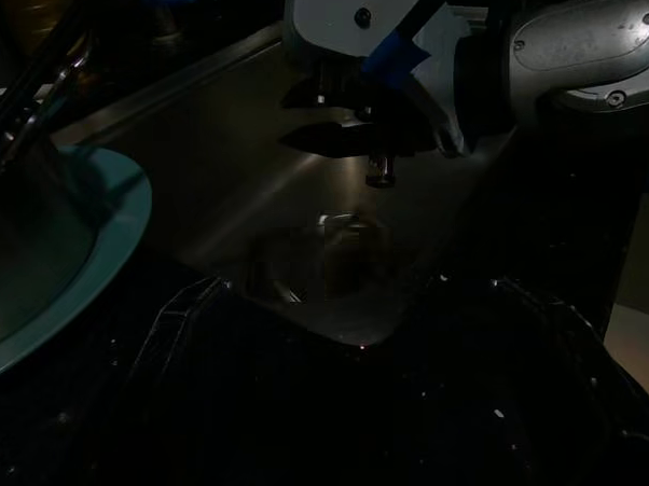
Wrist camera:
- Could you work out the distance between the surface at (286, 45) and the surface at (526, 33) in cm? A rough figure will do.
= 11
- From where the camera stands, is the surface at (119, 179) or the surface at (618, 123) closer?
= surface at (618, 123)
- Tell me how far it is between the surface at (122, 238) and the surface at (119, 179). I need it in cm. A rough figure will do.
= 6
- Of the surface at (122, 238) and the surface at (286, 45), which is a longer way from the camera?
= surface at (122, 238)
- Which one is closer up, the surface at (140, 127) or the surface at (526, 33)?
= surface at (526, 33)
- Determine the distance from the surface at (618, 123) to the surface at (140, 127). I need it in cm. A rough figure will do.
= 42
